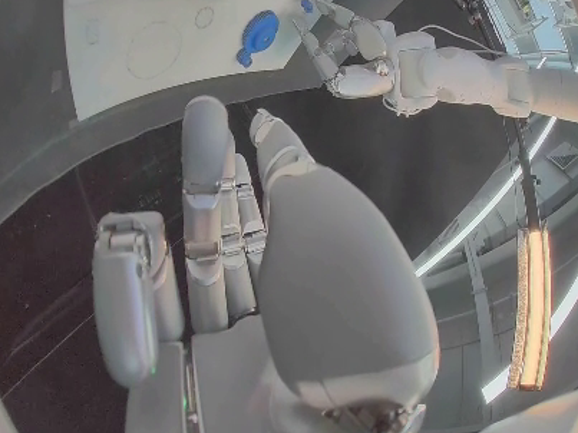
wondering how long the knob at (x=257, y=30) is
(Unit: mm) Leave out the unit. 77
